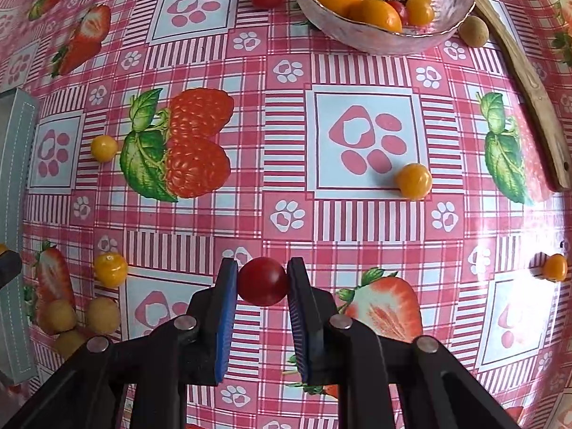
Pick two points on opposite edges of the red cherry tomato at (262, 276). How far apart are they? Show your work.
Physical size ≈ 2.1 cm
Edges: (262, 256), (262, 306)
Apparent size = 306 - 256 = 50 px
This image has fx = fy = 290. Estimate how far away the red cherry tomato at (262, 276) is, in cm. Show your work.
Distance = focal length * physical size / apparent size = 290 * 2.1 / 50 = 12.2 cm
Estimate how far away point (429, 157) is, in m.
0.16
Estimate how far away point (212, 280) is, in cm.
17.0
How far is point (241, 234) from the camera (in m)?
0.17
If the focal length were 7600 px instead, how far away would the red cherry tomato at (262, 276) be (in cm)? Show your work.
Distance = focal length * physical size / apparent size = 7600 * 2.1 / 50 = 319.2 cm
